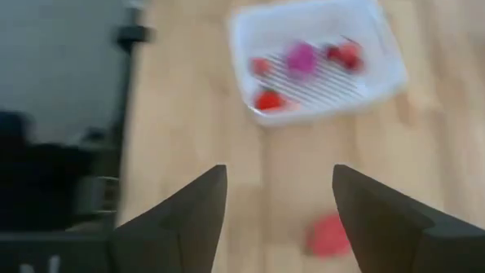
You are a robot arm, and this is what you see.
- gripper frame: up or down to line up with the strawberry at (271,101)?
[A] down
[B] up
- A
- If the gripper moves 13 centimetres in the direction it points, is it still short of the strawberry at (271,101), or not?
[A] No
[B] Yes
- B
